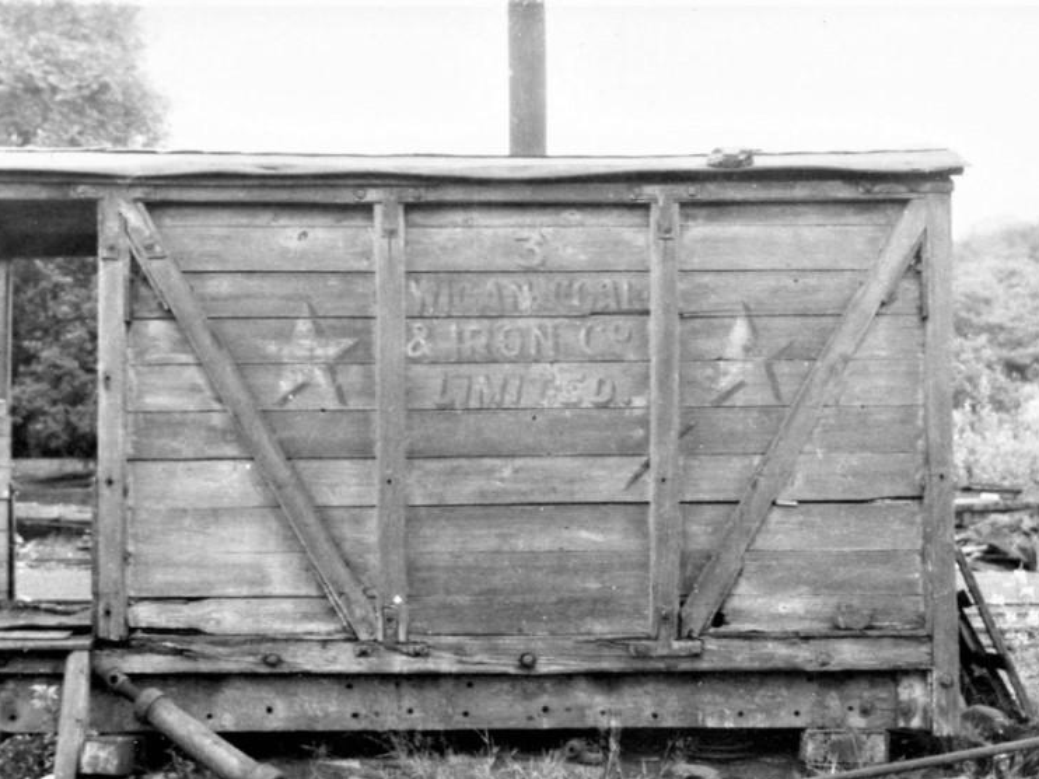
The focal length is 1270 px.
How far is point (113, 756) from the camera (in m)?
5.254
